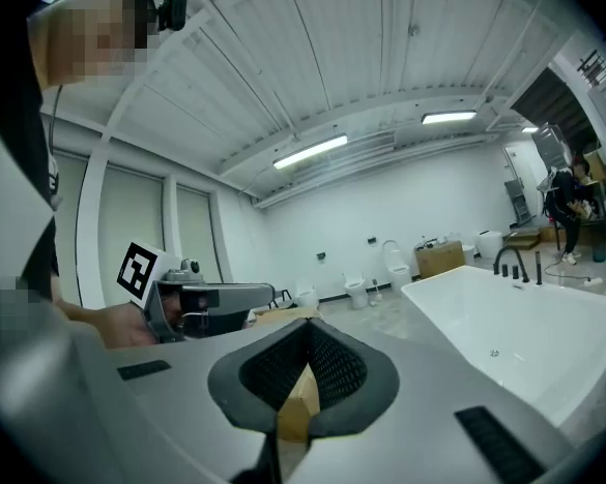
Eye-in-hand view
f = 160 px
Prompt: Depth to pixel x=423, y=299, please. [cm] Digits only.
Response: 119.7

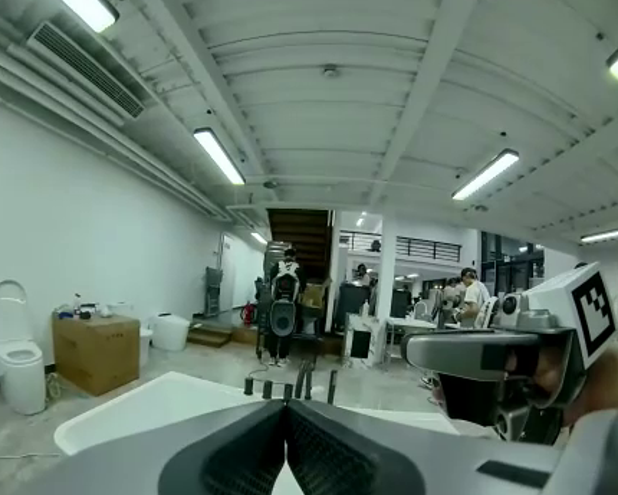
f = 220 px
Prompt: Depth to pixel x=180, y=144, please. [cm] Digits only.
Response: 261.2

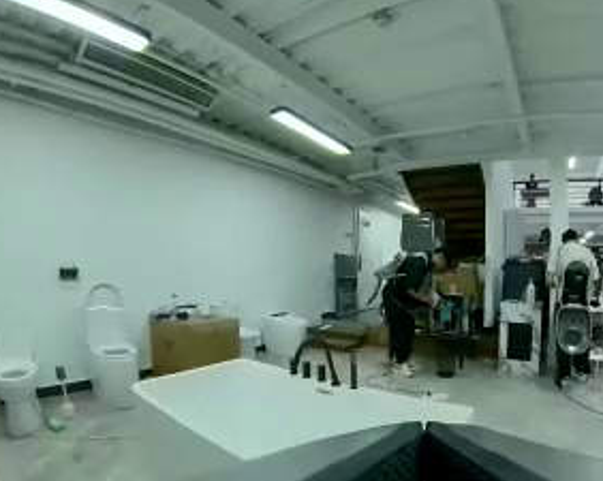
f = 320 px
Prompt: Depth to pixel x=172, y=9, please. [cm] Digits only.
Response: 191.8

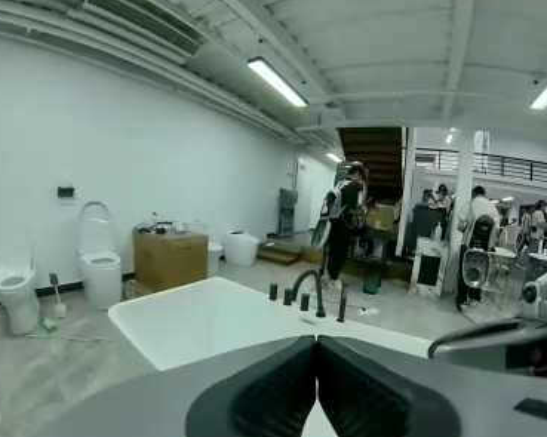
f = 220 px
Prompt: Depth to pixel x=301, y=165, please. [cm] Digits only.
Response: 560.6

